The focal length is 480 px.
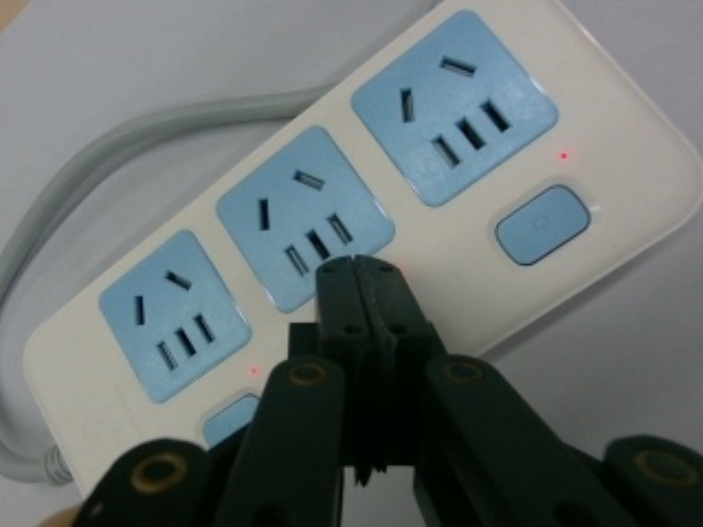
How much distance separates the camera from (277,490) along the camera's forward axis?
0.049 m

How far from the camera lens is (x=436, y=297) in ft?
0.352

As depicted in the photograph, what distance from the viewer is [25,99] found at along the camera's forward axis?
0.172 m

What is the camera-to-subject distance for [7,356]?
0.164m

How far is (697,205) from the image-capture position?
99 mm

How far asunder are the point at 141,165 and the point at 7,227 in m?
0.061

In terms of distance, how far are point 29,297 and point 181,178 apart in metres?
0.073

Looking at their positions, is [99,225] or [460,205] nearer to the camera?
[460,205]

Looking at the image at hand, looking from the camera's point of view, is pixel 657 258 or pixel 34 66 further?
pixel 34 66

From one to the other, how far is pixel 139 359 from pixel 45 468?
5.3cm

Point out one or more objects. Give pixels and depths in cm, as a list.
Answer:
- blue rounded switch (539,225): 10.4 cm

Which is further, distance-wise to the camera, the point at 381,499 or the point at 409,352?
the point at 381,499

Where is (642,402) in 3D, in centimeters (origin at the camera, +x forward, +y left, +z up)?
(12.6, -7.4, -3.5)

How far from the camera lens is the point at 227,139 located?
0.153 meters

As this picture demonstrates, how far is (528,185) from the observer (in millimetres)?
105

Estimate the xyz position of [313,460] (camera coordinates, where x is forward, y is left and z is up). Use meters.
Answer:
(0.054, 0.004, -0.022)

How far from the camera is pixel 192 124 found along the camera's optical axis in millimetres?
150

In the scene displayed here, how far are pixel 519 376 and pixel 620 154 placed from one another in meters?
0.061
